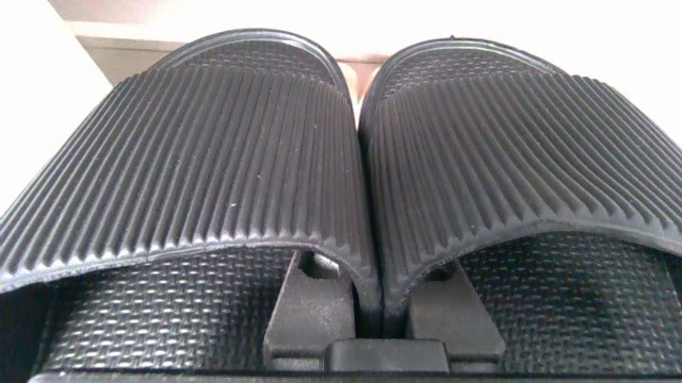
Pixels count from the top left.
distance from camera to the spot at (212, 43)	13 centimetres
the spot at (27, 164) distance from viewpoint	24 centimetres
